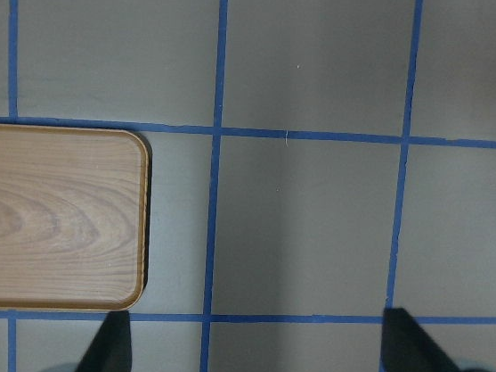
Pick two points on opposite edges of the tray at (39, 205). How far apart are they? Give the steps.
Real size ~ 22.5 cm
Edges: (37, 308), (42, 127)
Size in the image = sqrt((42 - 37)**2 + (308 - 127)**2) = 181 px
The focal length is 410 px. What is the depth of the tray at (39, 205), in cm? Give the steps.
Depth = focal length * real size / size in the image = 410 * 22.5 / 181 = 51.0 cm
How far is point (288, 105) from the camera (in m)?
0.51
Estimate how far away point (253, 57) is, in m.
0.50
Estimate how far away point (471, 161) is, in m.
0.54
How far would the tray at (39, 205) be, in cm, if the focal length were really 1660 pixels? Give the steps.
Depth = focal length * real size / size in the image = 1660 * 22.5 / 181 = 206.4 cm
